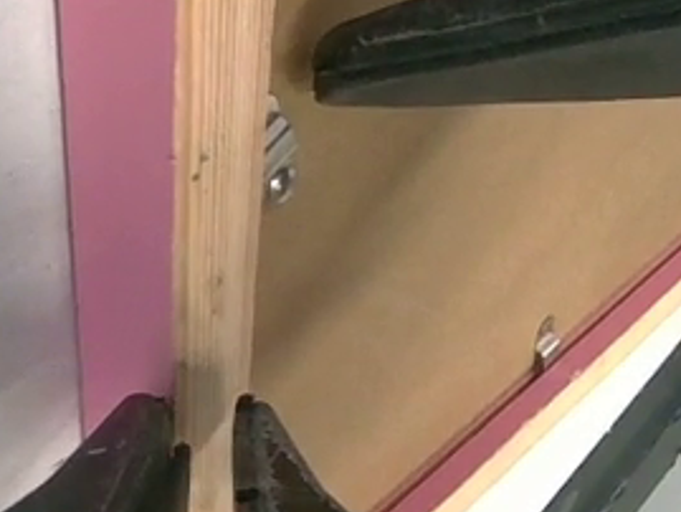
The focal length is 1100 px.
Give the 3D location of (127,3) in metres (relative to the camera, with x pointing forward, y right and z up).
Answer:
(0.120, -0.024, 0.028)

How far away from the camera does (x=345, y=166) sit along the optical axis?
178mm

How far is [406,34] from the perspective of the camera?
143 millimetres

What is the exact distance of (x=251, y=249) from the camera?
0.141 meters

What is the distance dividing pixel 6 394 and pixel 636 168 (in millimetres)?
197

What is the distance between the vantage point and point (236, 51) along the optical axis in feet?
0.396

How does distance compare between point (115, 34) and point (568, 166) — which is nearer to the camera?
point (115, 34)

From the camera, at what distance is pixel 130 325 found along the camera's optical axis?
146mm

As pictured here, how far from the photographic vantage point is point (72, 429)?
165 mm

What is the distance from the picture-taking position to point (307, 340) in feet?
0.634

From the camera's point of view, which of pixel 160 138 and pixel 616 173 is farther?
pixel 616 173

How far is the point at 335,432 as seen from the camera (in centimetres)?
21.9

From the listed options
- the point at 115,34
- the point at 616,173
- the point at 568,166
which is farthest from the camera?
the point at 616,173

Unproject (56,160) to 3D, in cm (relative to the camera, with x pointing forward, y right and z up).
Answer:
(13.8, -3.6, 1.2)

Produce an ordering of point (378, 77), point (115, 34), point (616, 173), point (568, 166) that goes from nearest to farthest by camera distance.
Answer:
point (115, 34), point (378, 77), point (568, 166), point (616, 173)

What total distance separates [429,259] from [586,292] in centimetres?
10.6

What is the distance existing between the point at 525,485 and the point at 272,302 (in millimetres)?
235

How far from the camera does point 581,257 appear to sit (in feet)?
0.957

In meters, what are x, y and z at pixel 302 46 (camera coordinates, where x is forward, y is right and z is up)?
(0.155, -0.006, 0.029)

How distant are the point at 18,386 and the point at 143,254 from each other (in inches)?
1.20

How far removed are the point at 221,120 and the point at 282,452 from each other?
38 millimetres

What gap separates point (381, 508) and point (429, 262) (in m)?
0.072
